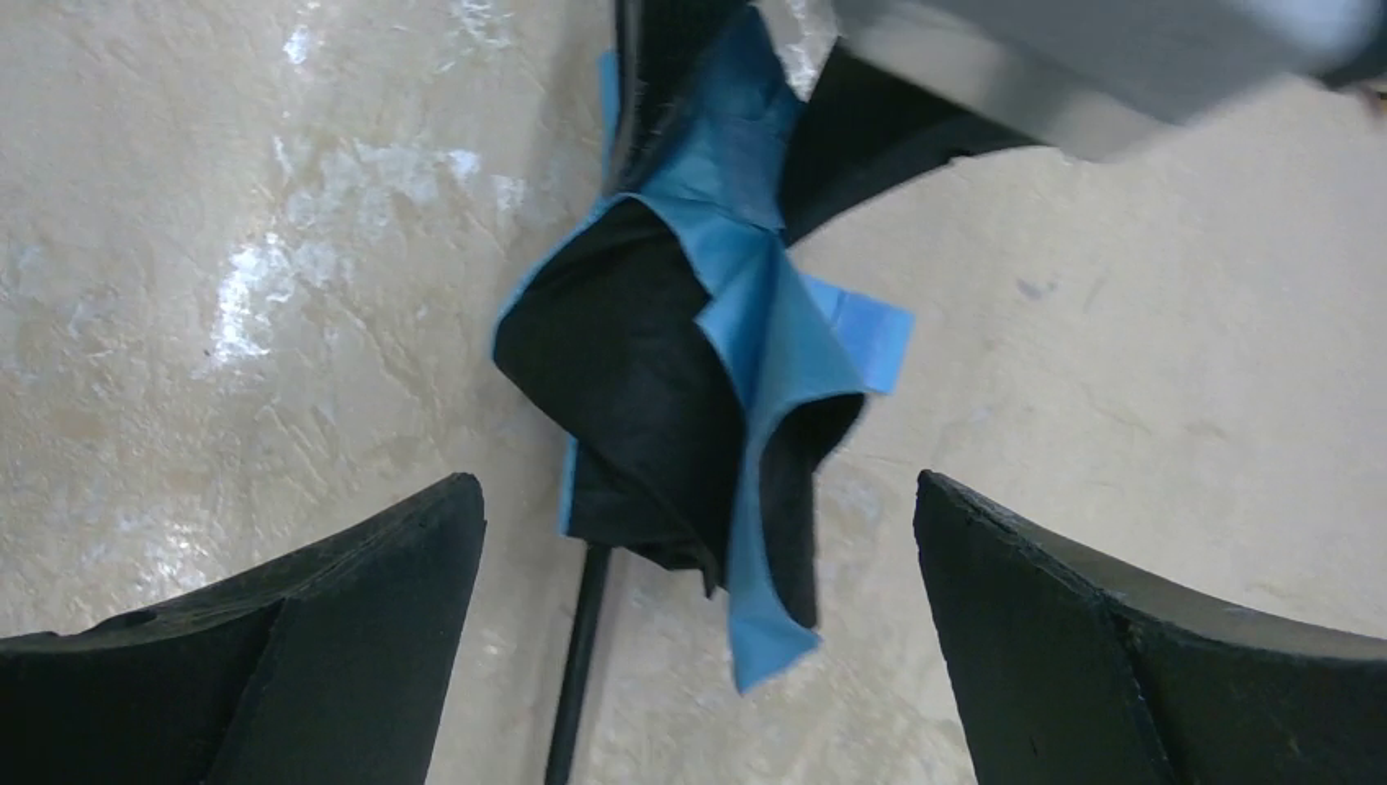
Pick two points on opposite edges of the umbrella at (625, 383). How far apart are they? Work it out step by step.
Real span ≈ 9.1 cm
Edges: (496, 330), (818, 463)
Span in pixels = √((818 - 496)² + (463 - 330)²) = 348 px
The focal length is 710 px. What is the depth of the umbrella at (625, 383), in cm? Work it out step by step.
Depth = focal length · real span / span in pixels = 710 · 9.1 / 348 = 18.6 cm
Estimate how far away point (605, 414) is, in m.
0.171
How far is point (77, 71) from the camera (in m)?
0.187
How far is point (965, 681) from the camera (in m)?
0.121
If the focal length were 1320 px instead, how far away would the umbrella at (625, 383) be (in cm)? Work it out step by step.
Depth = focal length · real span / span in pixels = 1320 · 9.1 / 348 = 34.5 cm
